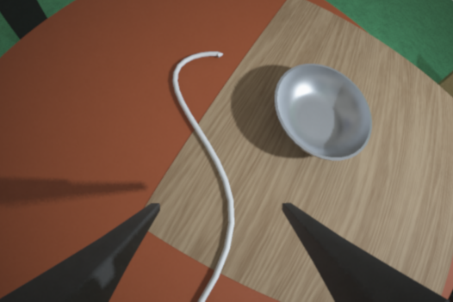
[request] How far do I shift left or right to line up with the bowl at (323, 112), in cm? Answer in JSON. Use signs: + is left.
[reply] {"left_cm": -12.9}
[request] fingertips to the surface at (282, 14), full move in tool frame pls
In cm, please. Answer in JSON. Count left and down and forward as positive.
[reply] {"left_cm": -10.2, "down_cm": -24.0, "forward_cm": 21.7}
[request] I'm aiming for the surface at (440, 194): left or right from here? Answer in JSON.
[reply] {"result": "right"}
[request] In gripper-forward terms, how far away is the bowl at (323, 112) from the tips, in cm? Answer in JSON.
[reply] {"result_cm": 13.2}
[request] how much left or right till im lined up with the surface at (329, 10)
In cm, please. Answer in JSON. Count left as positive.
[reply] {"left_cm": -20.0}
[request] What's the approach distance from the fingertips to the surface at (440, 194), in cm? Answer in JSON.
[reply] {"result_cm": 9.3}
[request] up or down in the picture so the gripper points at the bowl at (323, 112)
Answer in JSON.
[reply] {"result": "up"}
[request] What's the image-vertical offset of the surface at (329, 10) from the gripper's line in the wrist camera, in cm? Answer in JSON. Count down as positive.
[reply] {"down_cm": -27.0}
